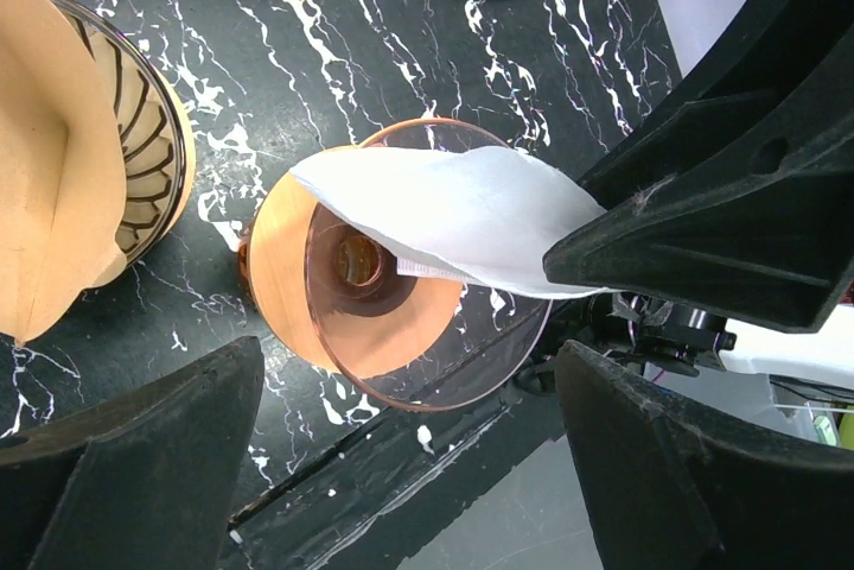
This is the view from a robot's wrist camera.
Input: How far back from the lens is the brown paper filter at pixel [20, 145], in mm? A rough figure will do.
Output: about 202 millimetres
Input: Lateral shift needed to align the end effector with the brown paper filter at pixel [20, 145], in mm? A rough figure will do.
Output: left: 156 millimetres
